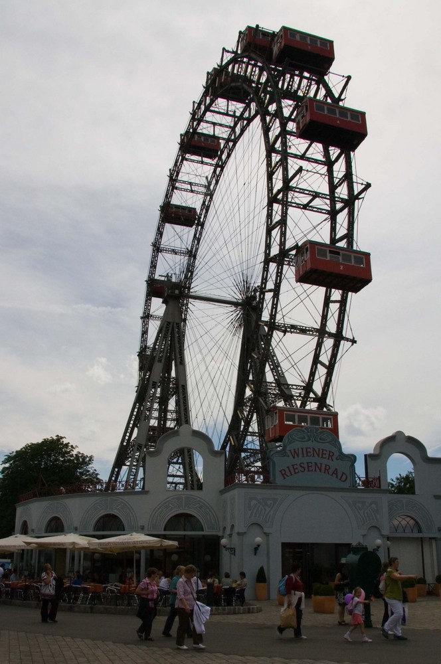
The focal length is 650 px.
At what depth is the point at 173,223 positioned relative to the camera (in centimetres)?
4828

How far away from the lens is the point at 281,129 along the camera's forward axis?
35.1 m

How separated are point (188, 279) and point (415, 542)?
22792 mm

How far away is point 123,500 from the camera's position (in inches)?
1128

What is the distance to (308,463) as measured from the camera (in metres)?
27.6

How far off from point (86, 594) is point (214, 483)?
827 cm

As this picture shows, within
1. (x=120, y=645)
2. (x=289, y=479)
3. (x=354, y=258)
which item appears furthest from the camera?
(x=354, y=258)

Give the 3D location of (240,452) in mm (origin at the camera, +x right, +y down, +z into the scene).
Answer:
(1113, 6846, 37031)

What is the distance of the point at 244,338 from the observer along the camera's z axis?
39.9m

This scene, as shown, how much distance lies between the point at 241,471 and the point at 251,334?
11132 mm

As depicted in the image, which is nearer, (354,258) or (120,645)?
(120,645)

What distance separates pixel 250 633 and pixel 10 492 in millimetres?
42221

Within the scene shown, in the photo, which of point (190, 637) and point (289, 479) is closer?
point (190, 637)

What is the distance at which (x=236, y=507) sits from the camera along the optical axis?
26.0m

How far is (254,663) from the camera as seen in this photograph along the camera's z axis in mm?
9805

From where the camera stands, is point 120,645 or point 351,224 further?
point 351,224

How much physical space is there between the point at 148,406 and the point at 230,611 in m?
23.7

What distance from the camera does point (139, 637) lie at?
506 inches

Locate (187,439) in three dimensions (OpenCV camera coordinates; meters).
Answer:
(-1.50, 4.91, 29.69)

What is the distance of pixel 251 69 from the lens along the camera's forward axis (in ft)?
127

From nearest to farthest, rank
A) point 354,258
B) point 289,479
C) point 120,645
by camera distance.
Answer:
point 120,645 < point 289,479 < point 354,258

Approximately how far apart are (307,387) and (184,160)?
755 inches

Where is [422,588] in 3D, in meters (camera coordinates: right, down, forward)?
(8.14, 10.33, 26.25)
